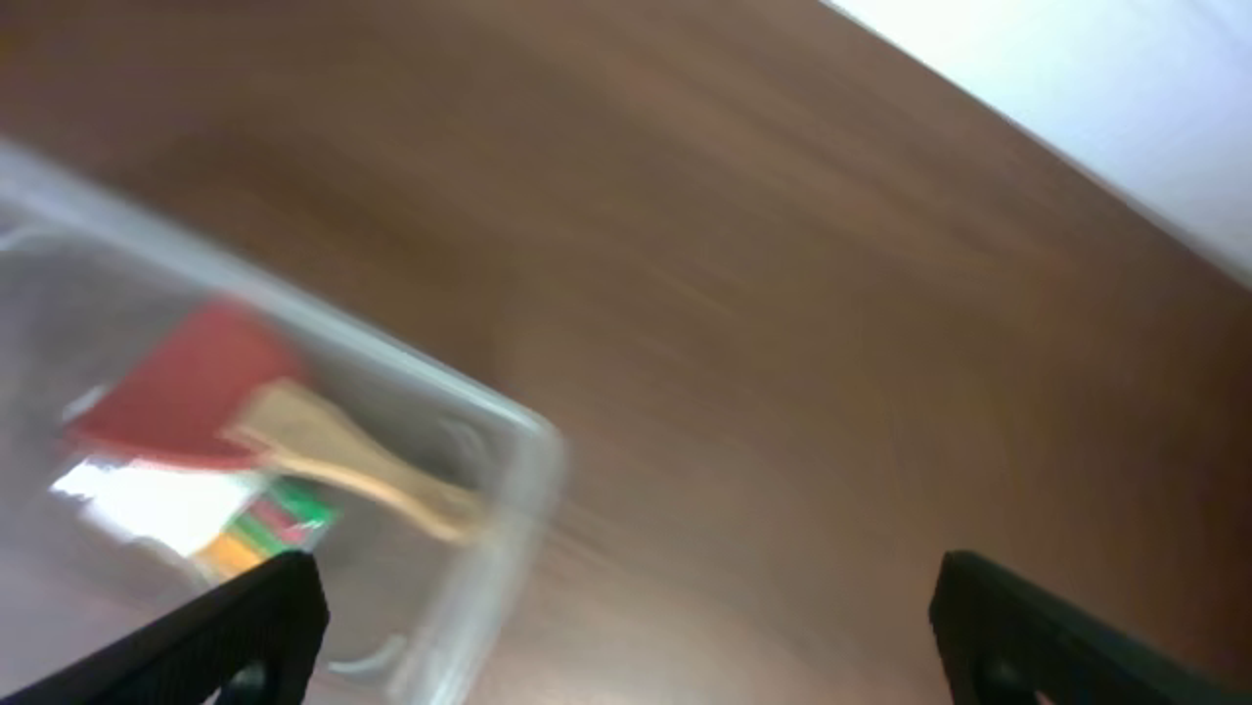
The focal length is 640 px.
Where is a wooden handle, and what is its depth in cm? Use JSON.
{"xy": [288, 422], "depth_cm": 30.7}
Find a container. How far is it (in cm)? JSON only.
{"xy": [110, 273], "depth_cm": 32.4}
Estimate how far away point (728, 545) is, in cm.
39.2
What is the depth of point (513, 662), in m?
0.356
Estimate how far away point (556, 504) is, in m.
0.369
